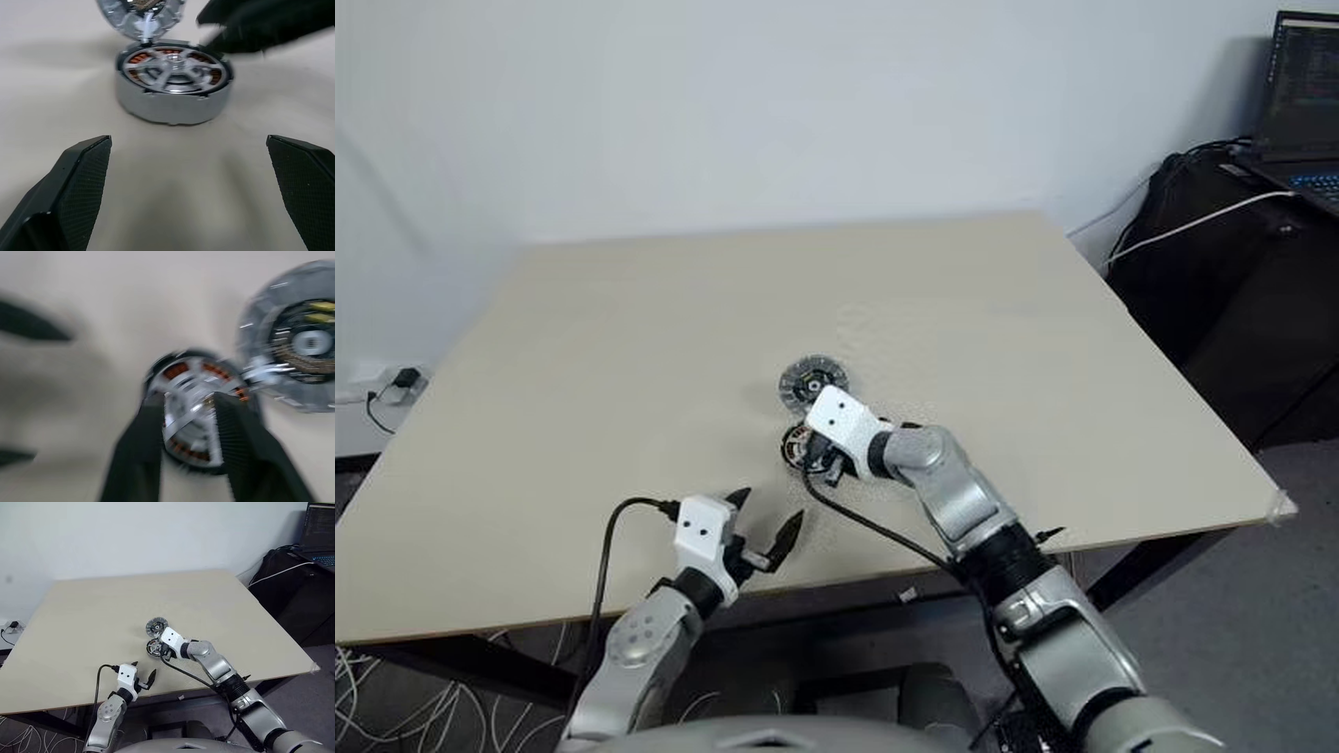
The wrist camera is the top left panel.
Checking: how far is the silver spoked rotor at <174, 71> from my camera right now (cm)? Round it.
18
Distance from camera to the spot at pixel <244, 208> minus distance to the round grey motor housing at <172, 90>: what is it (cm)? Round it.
-4
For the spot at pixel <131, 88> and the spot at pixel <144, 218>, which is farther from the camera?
spot at pixel <131, 88>
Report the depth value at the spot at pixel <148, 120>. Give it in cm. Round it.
17
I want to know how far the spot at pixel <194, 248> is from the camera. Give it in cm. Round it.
11
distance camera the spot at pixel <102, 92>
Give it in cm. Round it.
19
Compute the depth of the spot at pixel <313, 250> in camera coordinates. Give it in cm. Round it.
7
